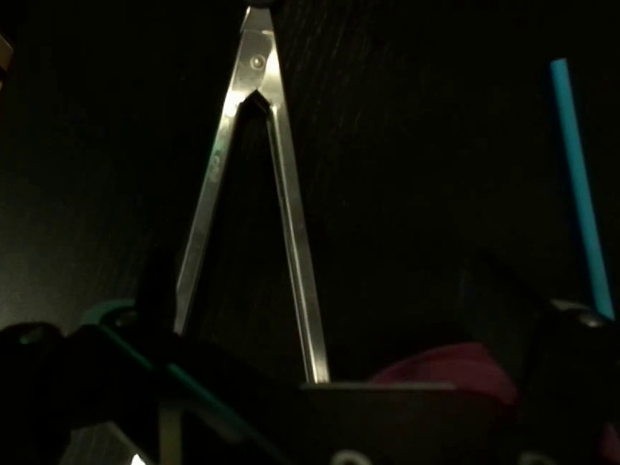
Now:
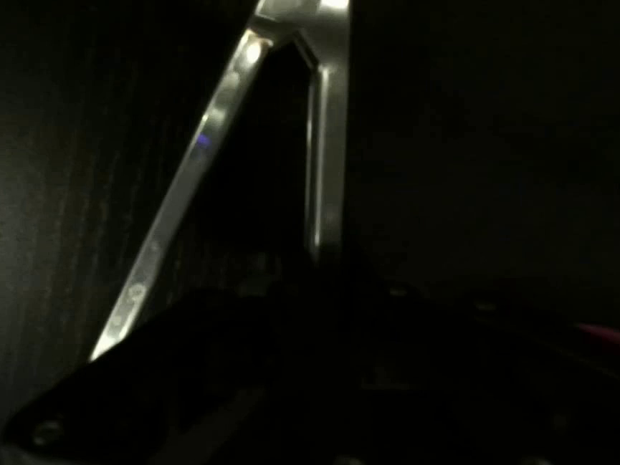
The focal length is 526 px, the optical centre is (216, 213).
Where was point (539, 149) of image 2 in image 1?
[464, 260]
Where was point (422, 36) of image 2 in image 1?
[382, 182]
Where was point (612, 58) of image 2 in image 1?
[507, 206]
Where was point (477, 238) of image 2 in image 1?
[426, 319]
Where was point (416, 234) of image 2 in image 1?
[383, 310]
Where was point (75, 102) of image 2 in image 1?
[173, 201]
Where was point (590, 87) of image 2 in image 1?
[495, 223]
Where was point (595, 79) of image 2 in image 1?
[498, 218]
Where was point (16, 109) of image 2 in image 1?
[138, 202]
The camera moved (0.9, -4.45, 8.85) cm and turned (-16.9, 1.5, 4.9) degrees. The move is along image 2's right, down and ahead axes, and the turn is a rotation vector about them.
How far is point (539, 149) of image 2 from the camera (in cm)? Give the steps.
In image 1: (464, 260)
Lens distortion: small
Corrected for the turn = (464, 260) rotated by (16.9, -1.5, -4.9) degrees = (449, 82)
Parallax in x = 449 - 539 = -90 px
Pixels from centre = 449 - 216 = 233 px
Depth = (focal length * move right - pixels from centre * move ahead) / parallax = (526 * 0.9 - 233 * 8.85) / (-90) = (473.4 - 2062.05) / (-90) = -1588.65 / (-90) = 17.7 cm
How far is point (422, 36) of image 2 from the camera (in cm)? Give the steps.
In image 1: (382, 182)
Lens distortion: small
Corrected for the turn = (382, 182) rotated by (16.9, -1.5, -4.9) degrees = (367, 5)
Parallax in x = 367 - 422 = -55 px
Pixels from centre = 367 - 216 = 151 px
Depth = (focal length * move right - pixels from centre * move ahead) / parallax = (526 * 0.9 - 151 * 8.85) / (-55) = (473.4 - 1336.35) / (-55) = -862.95 / (-55) = 15.7 cm
